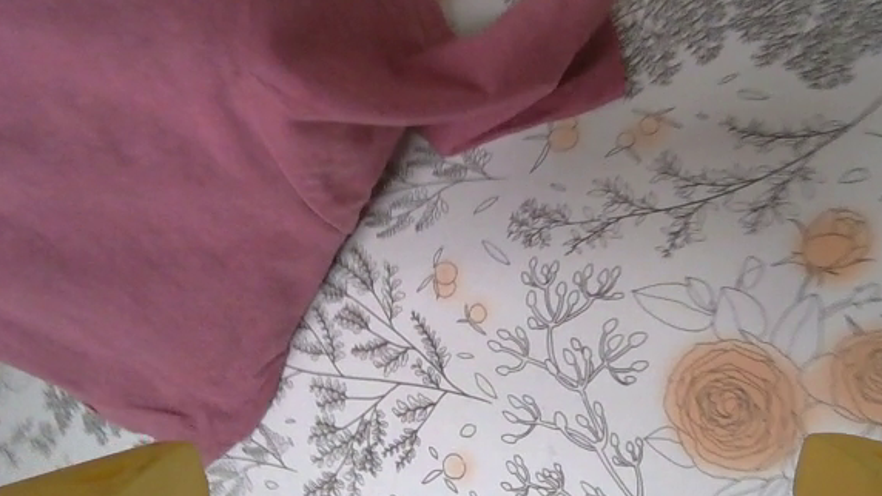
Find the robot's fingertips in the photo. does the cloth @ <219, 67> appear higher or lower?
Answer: higher
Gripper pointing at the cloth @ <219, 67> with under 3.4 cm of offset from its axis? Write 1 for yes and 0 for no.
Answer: 0
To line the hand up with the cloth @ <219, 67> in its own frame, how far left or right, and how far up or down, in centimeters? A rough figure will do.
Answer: left 7 cm, up 5 cm
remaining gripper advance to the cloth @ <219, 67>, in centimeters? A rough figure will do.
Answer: approx. 8 cm
